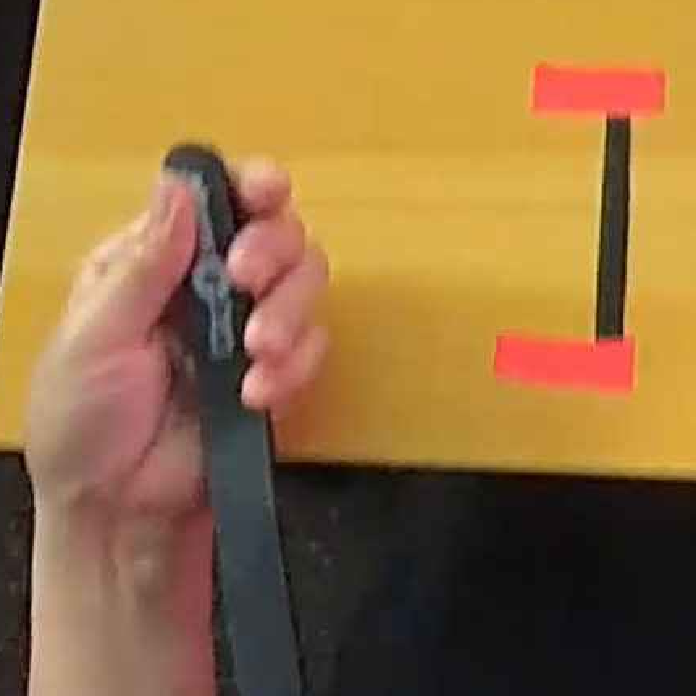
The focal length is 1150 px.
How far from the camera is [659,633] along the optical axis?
1.738ft

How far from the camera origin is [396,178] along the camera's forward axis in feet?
1.63

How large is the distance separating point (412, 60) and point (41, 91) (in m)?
0.15

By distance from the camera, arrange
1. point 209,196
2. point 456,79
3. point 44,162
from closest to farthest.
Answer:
point 209,196
point 44,162
point 456,79

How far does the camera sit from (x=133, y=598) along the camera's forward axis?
0.38 meters

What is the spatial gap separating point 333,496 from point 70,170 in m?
0.19

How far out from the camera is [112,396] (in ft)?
1.18

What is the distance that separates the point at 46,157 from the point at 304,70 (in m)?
0.11

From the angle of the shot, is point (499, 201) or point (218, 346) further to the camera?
point (499, 201)

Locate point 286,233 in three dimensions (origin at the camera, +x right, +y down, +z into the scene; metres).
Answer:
(-0.020, -0.037, 0.370)

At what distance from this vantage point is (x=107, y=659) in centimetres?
38.2

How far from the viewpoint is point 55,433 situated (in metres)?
0.37

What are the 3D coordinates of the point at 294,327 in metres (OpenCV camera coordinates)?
(-0.017, -0.007, 0.367)

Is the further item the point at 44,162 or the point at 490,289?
the point at 490,289

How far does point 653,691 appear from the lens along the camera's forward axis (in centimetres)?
52.5

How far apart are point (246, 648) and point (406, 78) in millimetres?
249

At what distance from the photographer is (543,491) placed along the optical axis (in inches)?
20.04

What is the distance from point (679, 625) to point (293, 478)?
194mm

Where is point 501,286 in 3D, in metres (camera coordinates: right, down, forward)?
(0.069, -0.028, 0.513)

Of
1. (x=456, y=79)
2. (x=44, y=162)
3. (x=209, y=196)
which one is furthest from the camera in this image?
(x=456, y=79)

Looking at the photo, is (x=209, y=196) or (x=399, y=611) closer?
(x=209, y=196)

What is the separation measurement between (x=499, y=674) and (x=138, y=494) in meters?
0.20

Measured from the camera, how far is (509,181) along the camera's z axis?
510 millimetres
